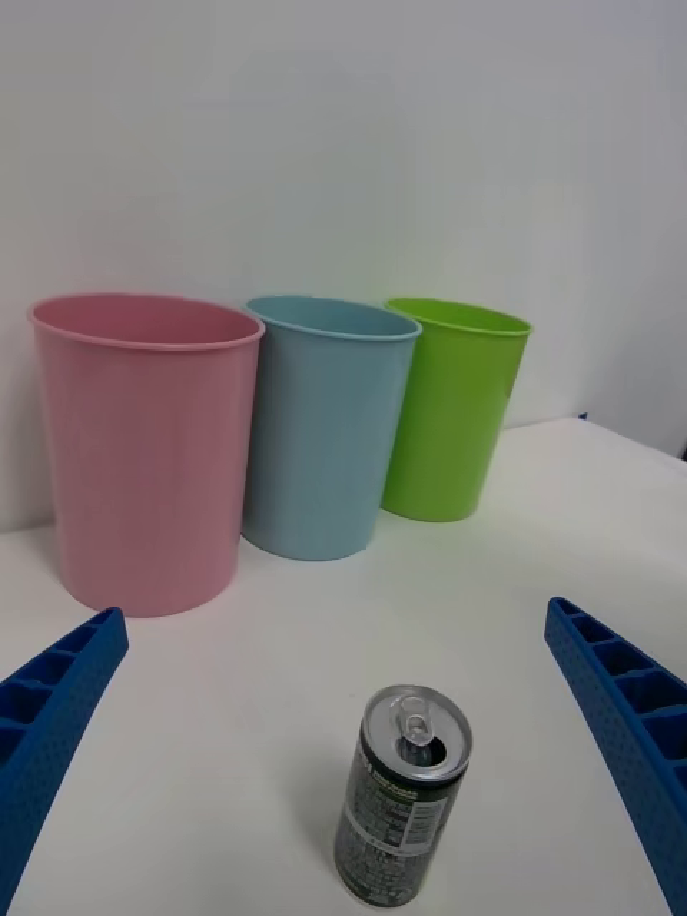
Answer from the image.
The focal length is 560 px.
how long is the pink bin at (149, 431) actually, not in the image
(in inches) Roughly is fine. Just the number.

10

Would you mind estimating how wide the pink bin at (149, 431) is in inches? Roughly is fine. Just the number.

6

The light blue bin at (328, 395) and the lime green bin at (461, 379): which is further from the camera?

lime green bin

